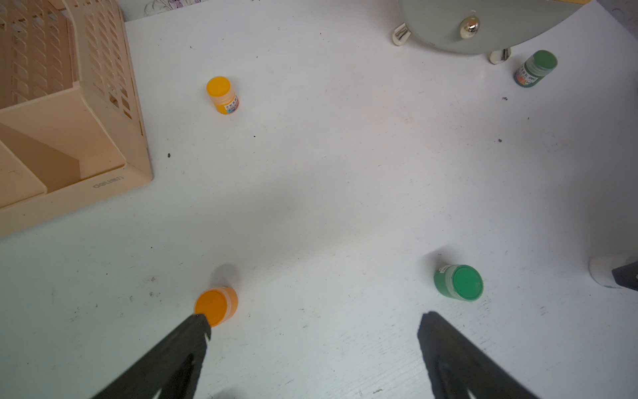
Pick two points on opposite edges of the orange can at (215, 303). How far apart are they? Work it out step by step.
Real span ~ 3.2 cm
Opposite edges: (208, 290), (225, 320)
Apparent span = sqrt((225 - 208)**2 + (320 - 290)**2) = 34 px
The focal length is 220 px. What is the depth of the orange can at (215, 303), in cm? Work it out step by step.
Depth = focal length * real span / apparent span = 220 * 3.2 / 34 = 20.7 cm
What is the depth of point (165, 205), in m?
0.281
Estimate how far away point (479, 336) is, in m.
0.243
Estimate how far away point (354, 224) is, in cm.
27.7
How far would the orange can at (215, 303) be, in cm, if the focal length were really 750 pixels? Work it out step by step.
Depth = focal length * real span / apparent span = 750 * 3.2 / 34 = 70.6 cm
